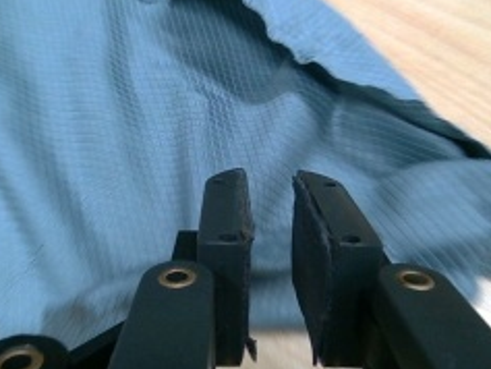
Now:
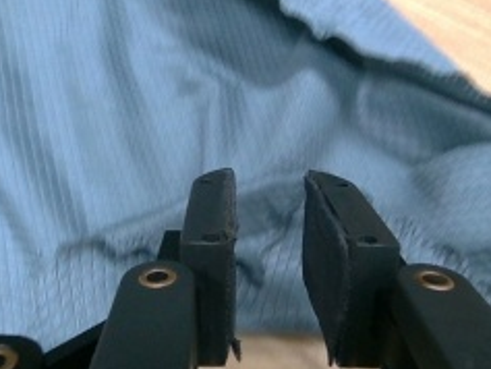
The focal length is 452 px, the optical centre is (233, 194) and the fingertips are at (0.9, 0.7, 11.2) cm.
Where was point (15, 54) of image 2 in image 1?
[25, 64]
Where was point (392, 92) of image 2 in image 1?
[362, 114]
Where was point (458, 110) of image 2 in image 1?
[417, 132]
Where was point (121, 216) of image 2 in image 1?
[116, 216]
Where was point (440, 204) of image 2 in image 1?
[399, 212]
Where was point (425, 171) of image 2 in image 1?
[388, 184]
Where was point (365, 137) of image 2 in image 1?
[338, 153]
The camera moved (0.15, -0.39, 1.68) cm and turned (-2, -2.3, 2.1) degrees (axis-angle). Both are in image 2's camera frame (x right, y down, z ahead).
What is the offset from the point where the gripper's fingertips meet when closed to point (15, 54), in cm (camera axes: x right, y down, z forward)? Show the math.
Match in image 1: (25, 64)
Lens distortion: small
Corrected for the turn = (25, 64) rotated by (2, 2.3, -2.1) degrees = (40, 57)
Parallax in x = 40 - 15 = 25 px
Pixels from centre = 40 - 233 = -193 px
Depth = (focal length * move right - pixels from centre * move ahead) / parallax = (452 * 0.15 - (-193) * 1.68) / 25 = (67.8 - (-324.24)) / 25 = 392.04 / 25 = 15.7 cm
Right of the camera = (x - centre x) * depth / focal length = (15 - 233) * 15.7 / 452 = -7.6 cm
Down from the camera = (y - centre y) * depth / focal length = (54 - 194) * 15.7 / 452 = -4.9 cm
Offset = (right, down, depth) - fingertips = (-7.6, -4.9, 15.7) - (0.9, 0.7, 11.2) = (-8.5, -5.6, 4.5) cm
Between the fingers? no
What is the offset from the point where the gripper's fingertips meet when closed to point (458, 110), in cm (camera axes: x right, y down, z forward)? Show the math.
Match in image 1: (417, 132)
Lens distortion: small
Corrected for the turn = (417, 132) rotated by (2, 2.3, -2.1) degrees = (437, 107)
Parallax in x = 437 - 458 = -21 px
Pixels from centre = 437 - 233 = 204 px
Depth = (focal length * move right - pixels from centre * move ahead) / parallax = (452 * 0.15 - 204 * 1.68) / (-21) = (67.8 - 342.72) / (-21) = -274.92 / (-21) = 13.1 cm
Right of the camera = (x - centre x) * depth / focal length = (458 - 233) * 13.1 / 452 = 6.5 cm
Down from the camera = (y - centre y) * depth / focal length = (110 - 194) * 13.1 / 452 = -2.4 cm
Offset = (right, down, depth) - fingertips = (6.5, -2.4, 13.1) - (0.9, 0.7, 11.2) = (5.6, -3.1, 1.9) cm
Between the fingers? no
